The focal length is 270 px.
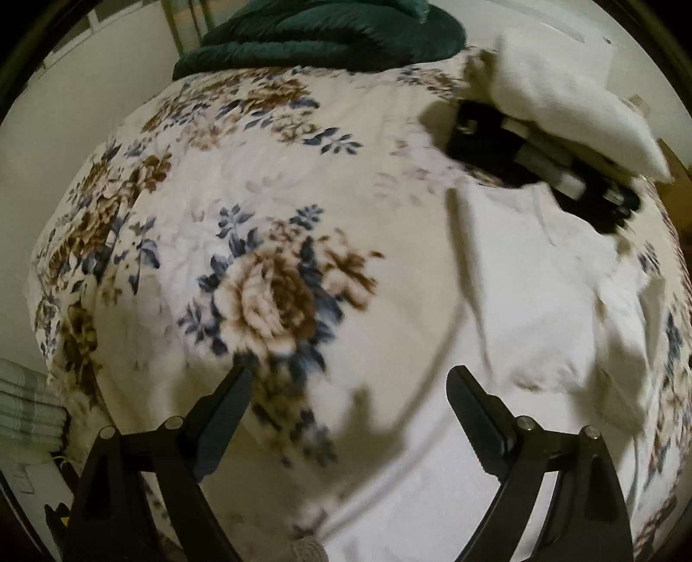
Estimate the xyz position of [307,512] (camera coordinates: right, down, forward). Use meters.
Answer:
(-0.032, 0.175, 0.155)

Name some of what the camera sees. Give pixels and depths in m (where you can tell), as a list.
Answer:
- folded white cloth (562, 95)
- floral blanket (259, 268): 0.242 m
- white garment (536, 302): 0.215 m
- dark green quilt (328, 34)

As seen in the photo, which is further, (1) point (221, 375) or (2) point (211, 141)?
(2) point (211, 141)

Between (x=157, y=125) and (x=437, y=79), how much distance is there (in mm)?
647

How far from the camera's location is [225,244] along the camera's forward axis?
255mm

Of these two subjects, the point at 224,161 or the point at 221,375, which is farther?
the point at 224,161

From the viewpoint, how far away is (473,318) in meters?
0.213

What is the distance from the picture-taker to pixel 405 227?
25.5 cm

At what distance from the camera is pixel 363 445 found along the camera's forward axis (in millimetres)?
178

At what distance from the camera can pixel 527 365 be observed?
0.625 feet

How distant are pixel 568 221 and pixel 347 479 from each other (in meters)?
0.393

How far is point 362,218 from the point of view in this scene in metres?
0.262

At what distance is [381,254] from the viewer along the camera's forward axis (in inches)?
9.58

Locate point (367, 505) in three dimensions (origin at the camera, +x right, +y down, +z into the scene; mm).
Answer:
(15, 163, 155)

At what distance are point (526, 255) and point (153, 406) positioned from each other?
0.413 meters

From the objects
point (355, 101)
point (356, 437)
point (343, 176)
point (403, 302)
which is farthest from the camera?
point (355, 101)

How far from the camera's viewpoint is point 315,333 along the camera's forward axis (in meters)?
0.215

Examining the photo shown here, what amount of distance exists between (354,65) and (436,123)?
286mm
